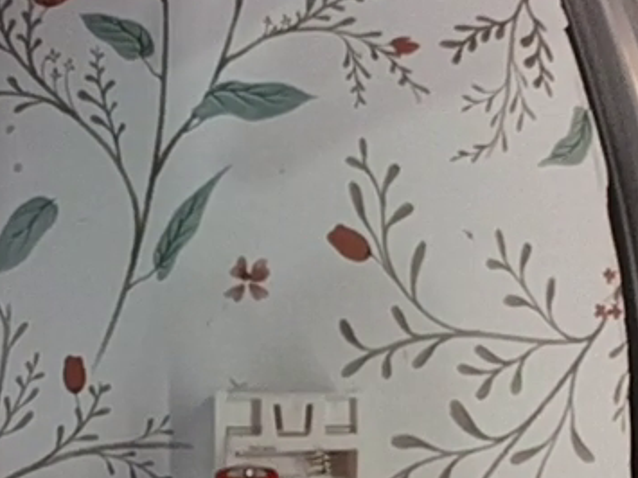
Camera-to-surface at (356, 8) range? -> ~6.6 in
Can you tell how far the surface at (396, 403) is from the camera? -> ~5.4 in
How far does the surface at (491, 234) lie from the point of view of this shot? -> ~6.0 in
